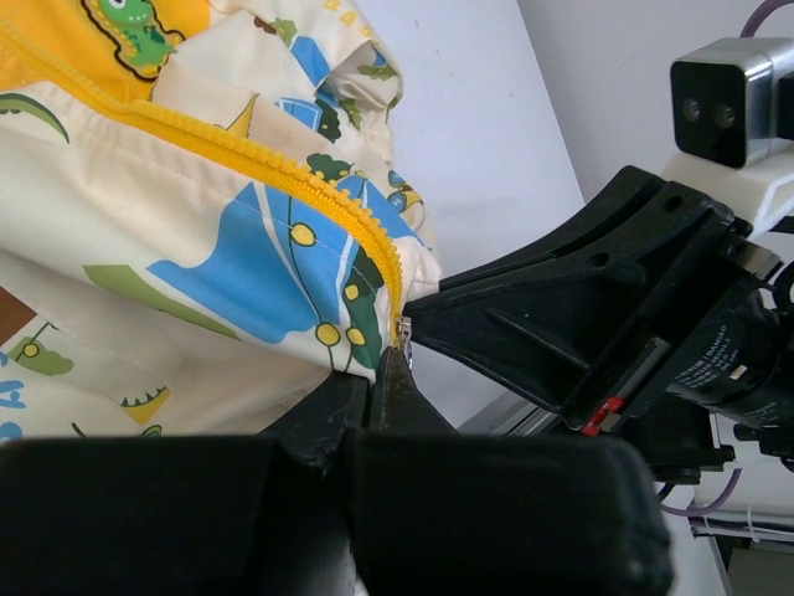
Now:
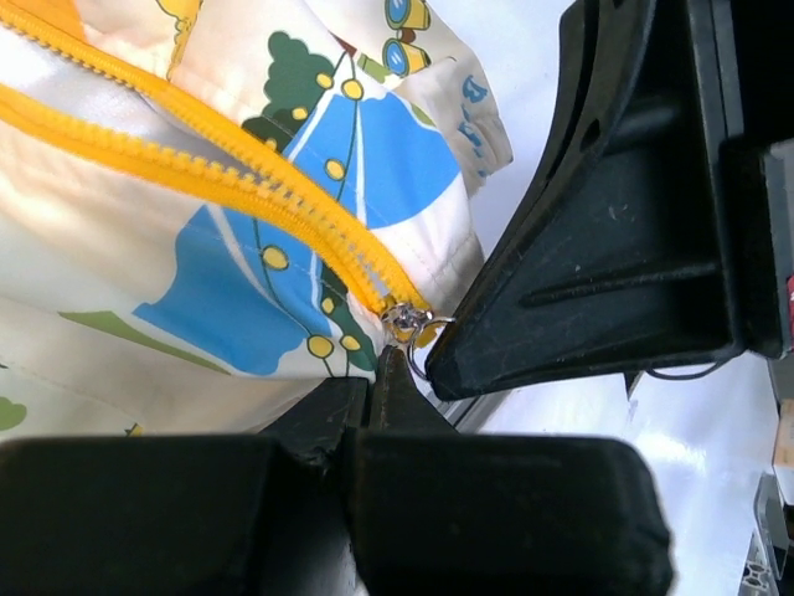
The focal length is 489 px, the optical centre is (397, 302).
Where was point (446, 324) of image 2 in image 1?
moved
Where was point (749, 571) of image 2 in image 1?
out of view
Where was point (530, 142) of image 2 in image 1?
hidden
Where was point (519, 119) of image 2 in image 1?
hidden
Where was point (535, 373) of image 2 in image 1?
moved
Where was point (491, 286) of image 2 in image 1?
moved
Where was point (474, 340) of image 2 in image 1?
moved
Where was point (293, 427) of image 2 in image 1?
on the gripper
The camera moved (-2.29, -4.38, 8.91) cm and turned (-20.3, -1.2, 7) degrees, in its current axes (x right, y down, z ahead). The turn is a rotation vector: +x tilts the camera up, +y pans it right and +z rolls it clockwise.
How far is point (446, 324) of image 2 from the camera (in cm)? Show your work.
In image 1: it moved, so can't triangulate
Depth ≈ 14.4 cm
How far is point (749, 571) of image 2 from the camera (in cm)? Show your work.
In image 1: out of view, so can't triangulate
Depth ≈ 64.9 cm
